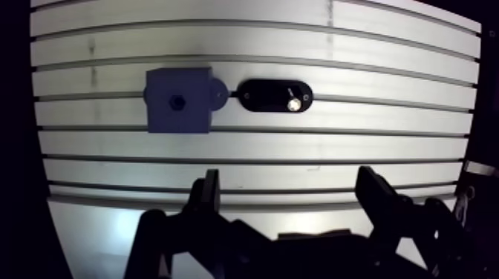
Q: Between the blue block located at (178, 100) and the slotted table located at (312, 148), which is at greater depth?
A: The slotted table is more distant.
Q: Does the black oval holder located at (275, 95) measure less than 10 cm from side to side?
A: yep
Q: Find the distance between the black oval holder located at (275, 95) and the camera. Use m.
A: The depth is 0.386 m.
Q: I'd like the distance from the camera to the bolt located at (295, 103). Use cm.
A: It's about 34.8 cm away.
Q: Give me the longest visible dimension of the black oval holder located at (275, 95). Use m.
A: around 0.116 m
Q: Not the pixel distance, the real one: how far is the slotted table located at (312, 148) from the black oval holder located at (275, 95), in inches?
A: Approximately 4.1 in.
